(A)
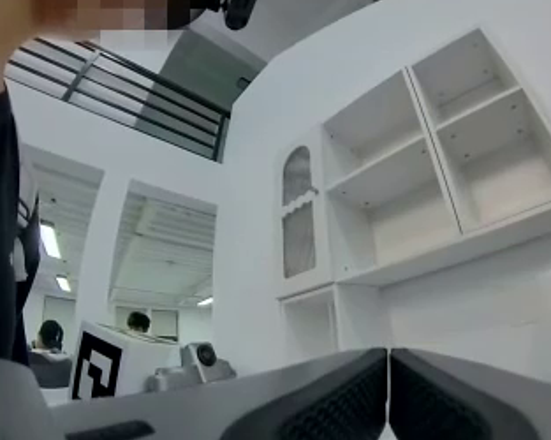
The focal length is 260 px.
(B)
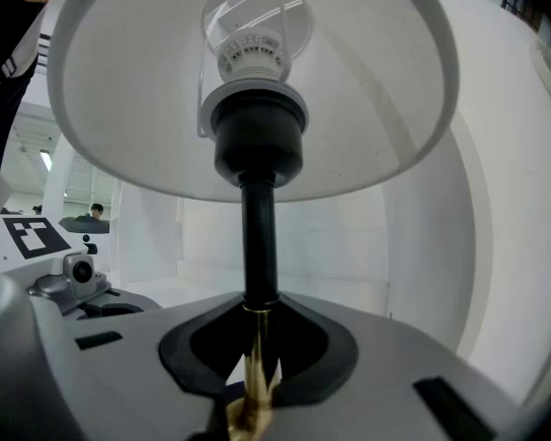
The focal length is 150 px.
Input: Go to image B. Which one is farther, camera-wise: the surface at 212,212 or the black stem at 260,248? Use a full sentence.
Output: Seen from the camera, of the surface at 212,212 and the black stem at 260,248 the further one is the surface at 212,212.
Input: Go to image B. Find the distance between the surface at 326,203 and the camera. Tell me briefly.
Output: The depth of the surface at 326,203 is 1.1 ft.
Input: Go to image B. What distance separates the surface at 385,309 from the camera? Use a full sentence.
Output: The distance between the lens and the surface at 385,309 is 0.8 ft.
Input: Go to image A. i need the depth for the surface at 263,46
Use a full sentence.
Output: The camera sees the surface at 263,46 at a depth of 12.0 ft.
